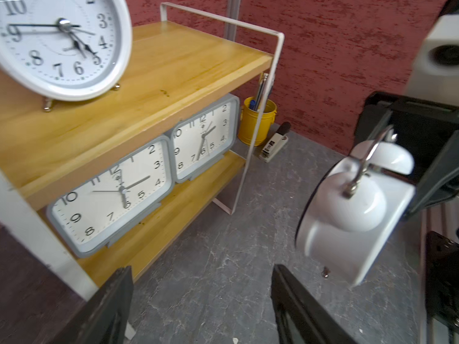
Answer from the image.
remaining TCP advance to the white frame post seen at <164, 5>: 33.3 centimeters
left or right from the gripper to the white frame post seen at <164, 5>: left
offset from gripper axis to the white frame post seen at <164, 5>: left: 5.6 centimeters / up: 14.4 centimeters
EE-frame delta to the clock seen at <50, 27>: left: 8.9 centimeters / up: 9.8 centimeters / forward: 8.0 centimeters
